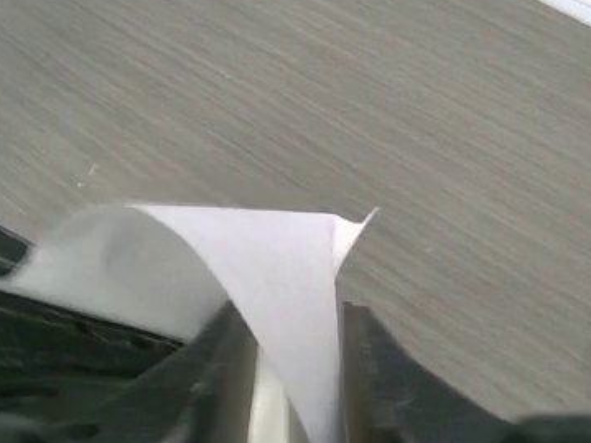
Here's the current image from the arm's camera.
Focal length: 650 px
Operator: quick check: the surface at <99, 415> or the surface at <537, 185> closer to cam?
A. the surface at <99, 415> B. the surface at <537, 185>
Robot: A
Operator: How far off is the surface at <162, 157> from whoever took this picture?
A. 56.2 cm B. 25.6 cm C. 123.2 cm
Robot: A
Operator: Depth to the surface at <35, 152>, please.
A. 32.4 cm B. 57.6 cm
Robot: B
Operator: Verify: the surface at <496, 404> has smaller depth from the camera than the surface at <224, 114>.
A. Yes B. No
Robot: A
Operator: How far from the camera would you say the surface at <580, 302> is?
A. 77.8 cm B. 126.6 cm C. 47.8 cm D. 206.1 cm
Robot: C
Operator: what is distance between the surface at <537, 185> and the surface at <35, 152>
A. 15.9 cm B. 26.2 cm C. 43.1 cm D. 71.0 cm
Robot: C
